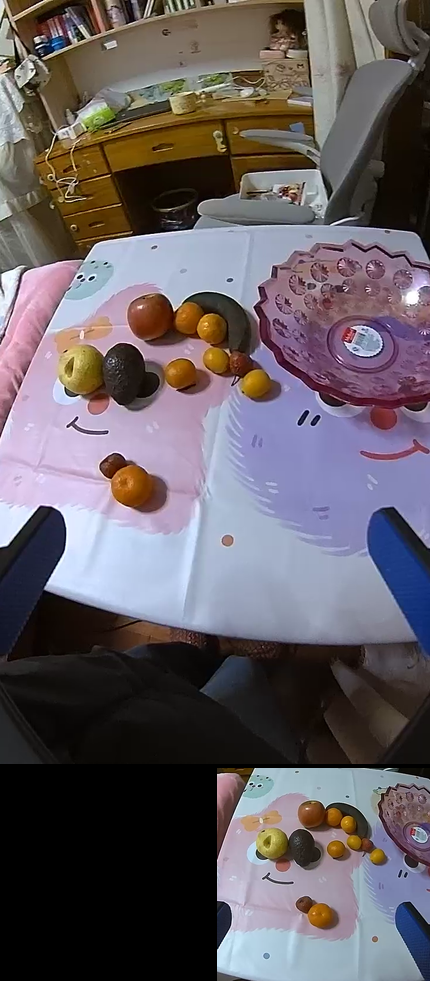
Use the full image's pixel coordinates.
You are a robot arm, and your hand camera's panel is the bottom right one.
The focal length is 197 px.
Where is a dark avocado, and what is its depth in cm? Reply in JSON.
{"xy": [301, 846], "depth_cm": 41.1}
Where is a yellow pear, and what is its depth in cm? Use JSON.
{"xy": [271, 843], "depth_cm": 40.9}
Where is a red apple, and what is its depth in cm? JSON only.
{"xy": [311, 813], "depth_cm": 45.1}
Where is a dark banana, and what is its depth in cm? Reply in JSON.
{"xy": [361, 820], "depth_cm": 47.7}
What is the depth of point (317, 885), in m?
0.411
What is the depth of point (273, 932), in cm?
35.6
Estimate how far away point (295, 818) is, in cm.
51.3
